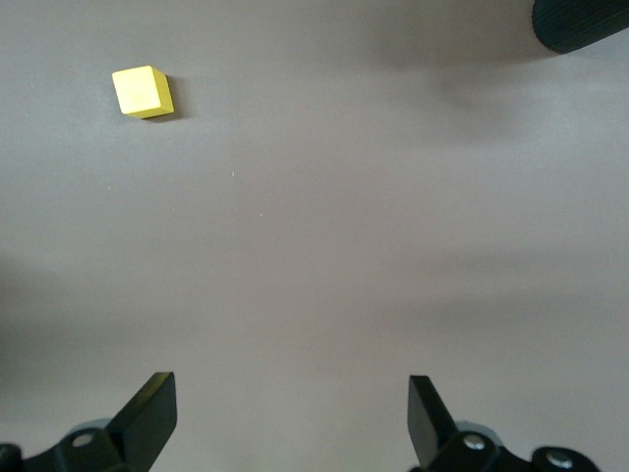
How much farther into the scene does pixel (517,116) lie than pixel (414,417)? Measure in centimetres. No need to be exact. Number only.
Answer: 39
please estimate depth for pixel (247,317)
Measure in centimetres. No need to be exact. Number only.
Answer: 59
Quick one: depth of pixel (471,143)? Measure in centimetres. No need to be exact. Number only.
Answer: 54
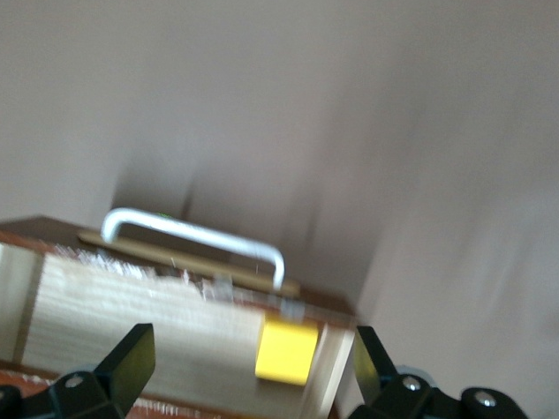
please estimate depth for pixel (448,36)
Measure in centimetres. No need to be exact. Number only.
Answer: 44
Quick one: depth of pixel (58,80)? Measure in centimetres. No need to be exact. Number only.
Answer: 43
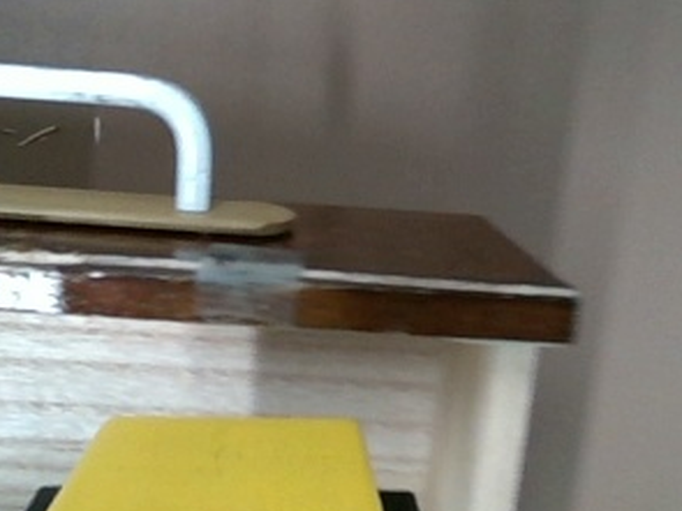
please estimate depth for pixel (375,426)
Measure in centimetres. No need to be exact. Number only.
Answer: 26
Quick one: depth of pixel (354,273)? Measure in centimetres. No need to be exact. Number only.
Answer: 18
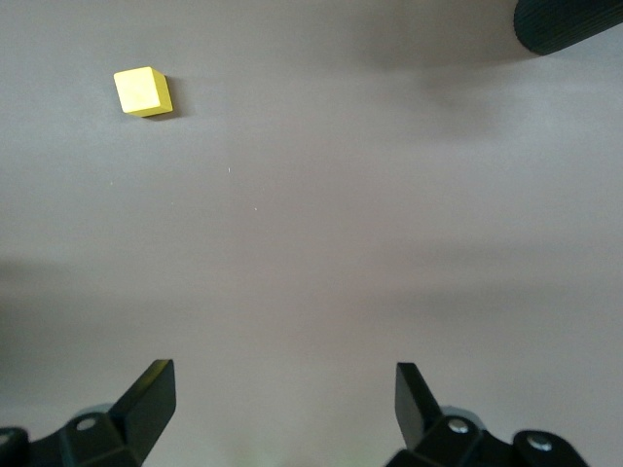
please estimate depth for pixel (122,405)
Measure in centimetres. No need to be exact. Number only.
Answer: 12
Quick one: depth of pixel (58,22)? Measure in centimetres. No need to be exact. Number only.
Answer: 50
